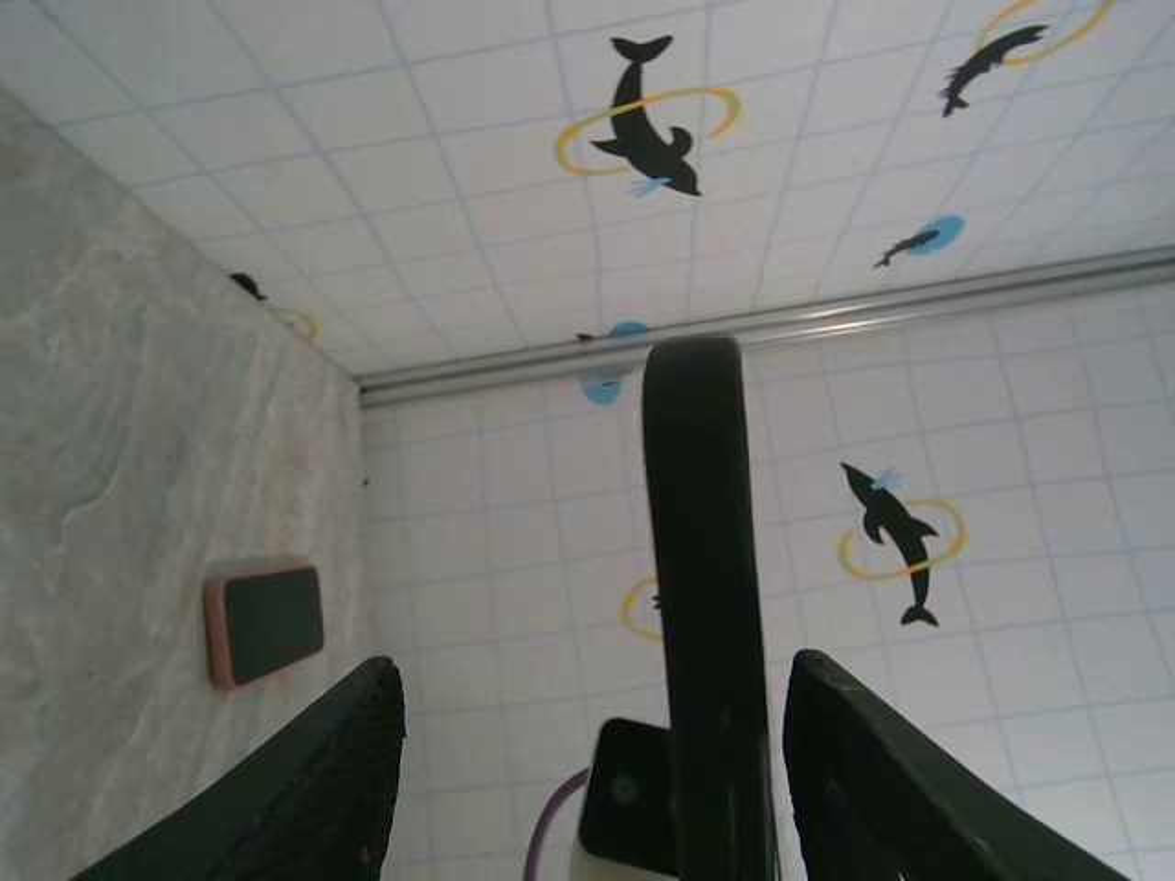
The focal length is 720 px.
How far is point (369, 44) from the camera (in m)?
0.391
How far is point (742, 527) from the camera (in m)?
0.083
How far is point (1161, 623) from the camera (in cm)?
72.4
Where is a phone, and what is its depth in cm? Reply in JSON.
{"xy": [263, 615], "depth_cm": 50.3}
